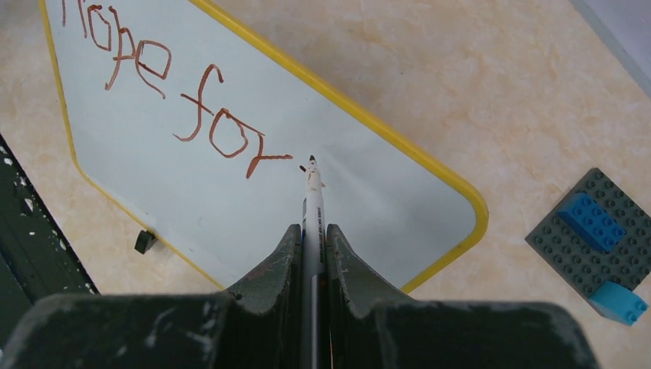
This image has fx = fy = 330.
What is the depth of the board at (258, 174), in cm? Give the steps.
Actual size ≈ 35.3 cm
Edges: (45, 25), (416, 284)
Size in the image = √((416 - 45)² + (284 - 25)²) = 452 px
Distance from the camera = focal length × actual size / size in the image = 330 × 35.3 / 452 = 25.8 cm
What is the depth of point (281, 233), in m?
0.271
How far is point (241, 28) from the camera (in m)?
0.187
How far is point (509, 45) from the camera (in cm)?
42.9
